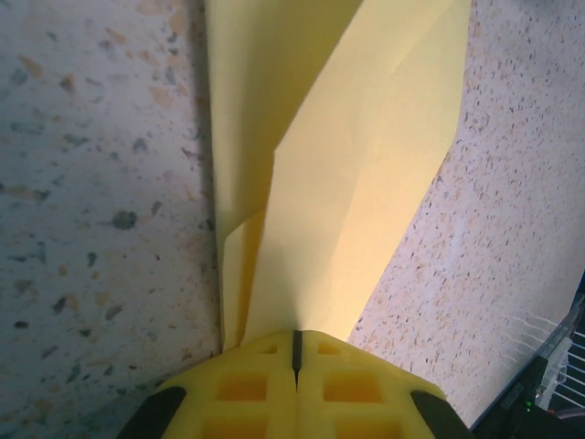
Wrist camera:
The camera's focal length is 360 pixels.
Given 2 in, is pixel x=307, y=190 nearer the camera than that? no
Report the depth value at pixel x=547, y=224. Depth: 252 mm.
